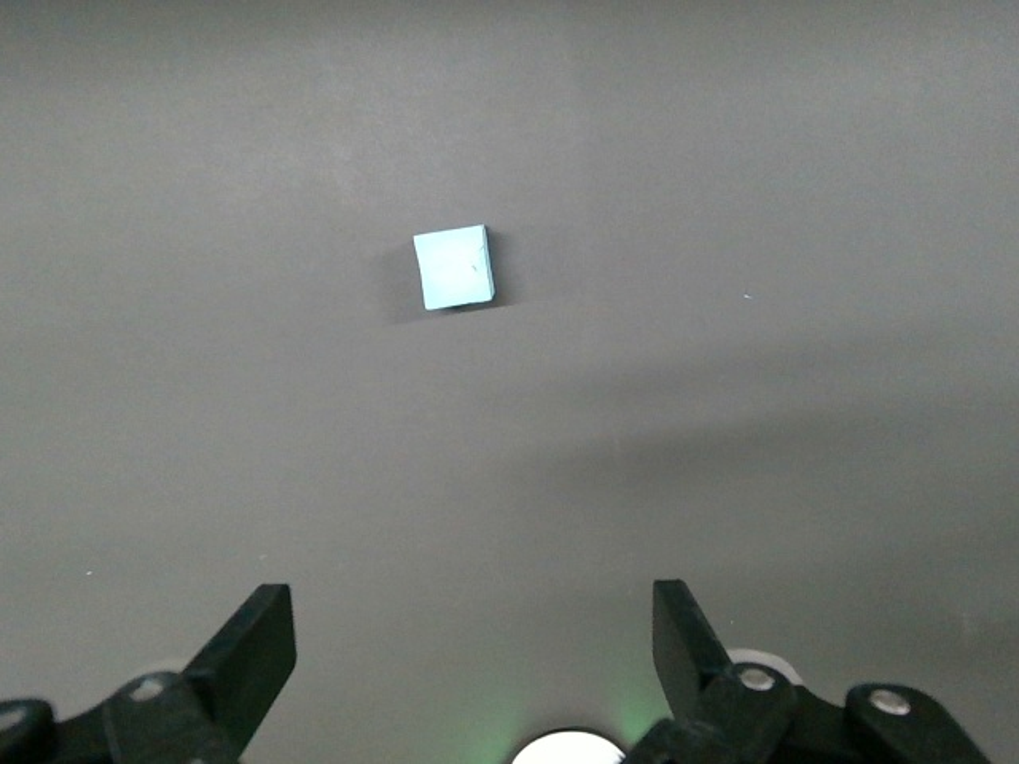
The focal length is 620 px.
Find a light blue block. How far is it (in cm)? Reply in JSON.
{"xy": [454, 263], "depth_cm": 51.3}
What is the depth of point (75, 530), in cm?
62.2
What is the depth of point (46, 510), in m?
0.617
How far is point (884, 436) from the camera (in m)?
0.598
